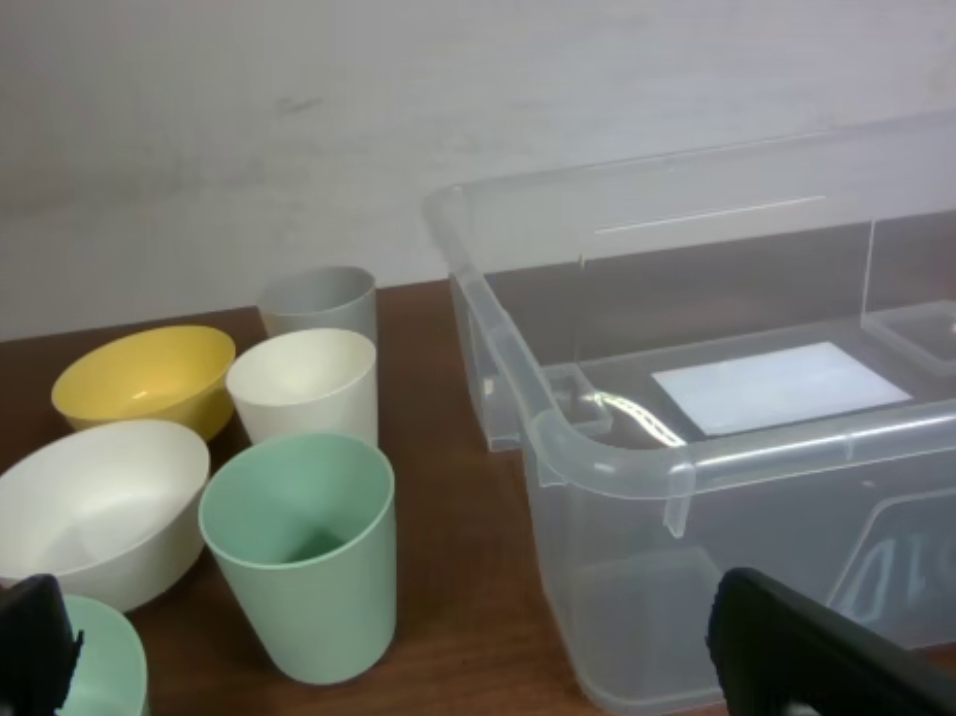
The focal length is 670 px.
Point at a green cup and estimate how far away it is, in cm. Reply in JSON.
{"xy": [298, 510], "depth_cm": 29.5}
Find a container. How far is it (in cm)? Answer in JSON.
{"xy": [789, 289], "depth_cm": 44.3}
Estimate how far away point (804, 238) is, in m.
0.424
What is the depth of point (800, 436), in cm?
16.7
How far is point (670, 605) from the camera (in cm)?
20.7
